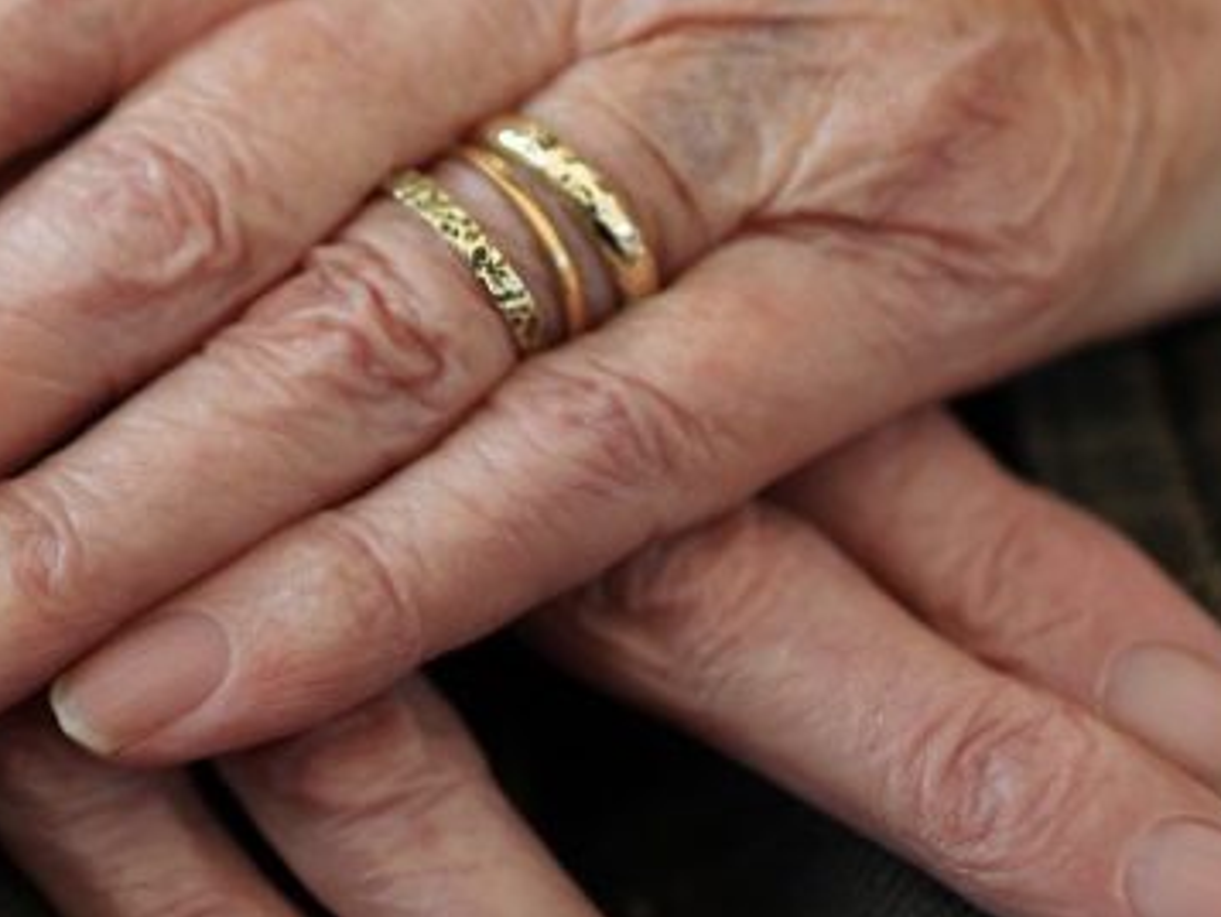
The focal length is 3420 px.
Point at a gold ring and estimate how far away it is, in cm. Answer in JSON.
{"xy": [538, 230], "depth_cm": 25.5}
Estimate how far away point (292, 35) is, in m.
0.260
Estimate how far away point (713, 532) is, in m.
0.258
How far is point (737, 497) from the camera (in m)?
0.255
